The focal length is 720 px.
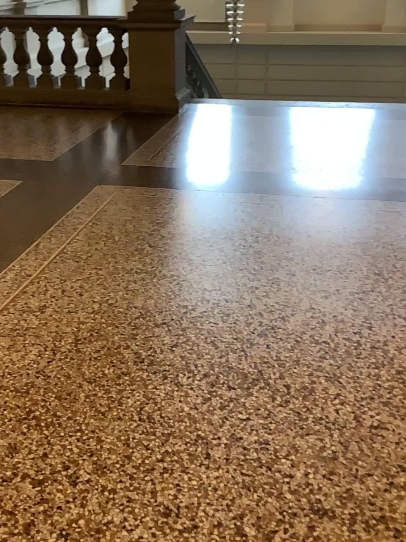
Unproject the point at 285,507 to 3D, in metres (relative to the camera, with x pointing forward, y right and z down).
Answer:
(2.10, 0.23, 0.68)

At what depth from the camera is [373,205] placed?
4.52 m

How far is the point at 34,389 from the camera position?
8.71 feet

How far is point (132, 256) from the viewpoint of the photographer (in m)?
3.78

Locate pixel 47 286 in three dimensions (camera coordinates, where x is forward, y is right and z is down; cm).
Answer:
(344, -75, 8)

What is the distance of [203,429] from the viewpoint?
2442 millimetres

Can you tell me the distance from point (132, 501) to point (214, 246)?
1.99 metres

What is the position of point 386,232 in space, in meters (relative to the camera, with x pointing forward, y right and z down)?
(4.11, 1.04, -0.22)

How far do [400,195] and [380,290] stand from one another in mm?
1464

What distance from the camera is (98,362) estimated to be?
2.83 m

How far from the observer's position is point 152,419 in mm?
2491

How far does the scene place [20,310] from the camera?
3.22 meters

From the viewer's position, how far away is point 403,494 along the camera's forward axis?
2.16 metres

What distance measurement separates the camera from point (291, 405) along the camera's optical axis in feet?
8.42

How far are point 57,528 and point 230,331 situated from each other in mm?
1254
